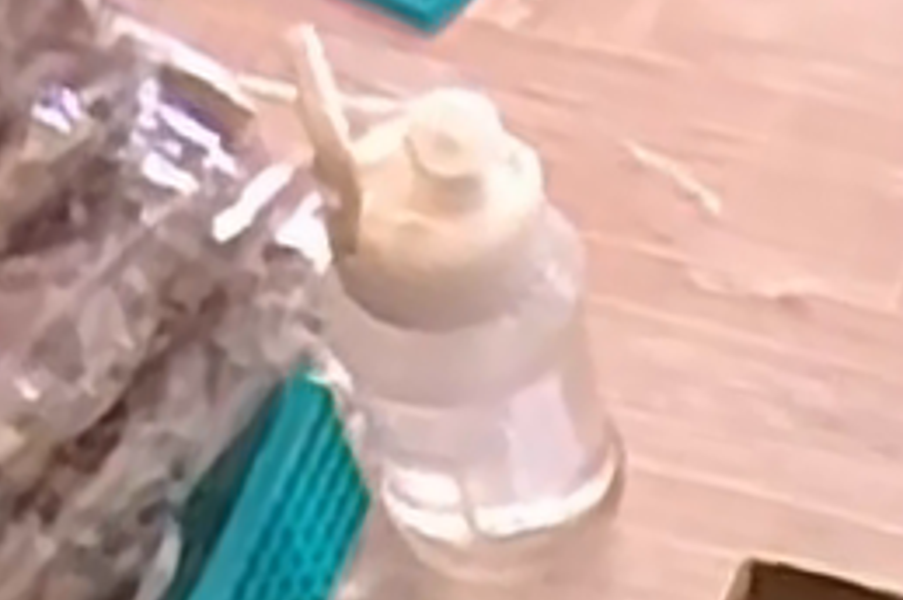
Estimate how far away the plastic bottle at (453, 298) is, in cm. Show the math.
Opposite edges: (317, 39), (424, 558)
Physical span ≈ 18.4 cm
Span in pixels = √((424 − 317)² + (558 − 39)²) = 530 px
Focal length ≈ 2400 px
Depth = focal length × physical span / span in pixels = 2400 × 18.4 / 530 = 83.3 cm
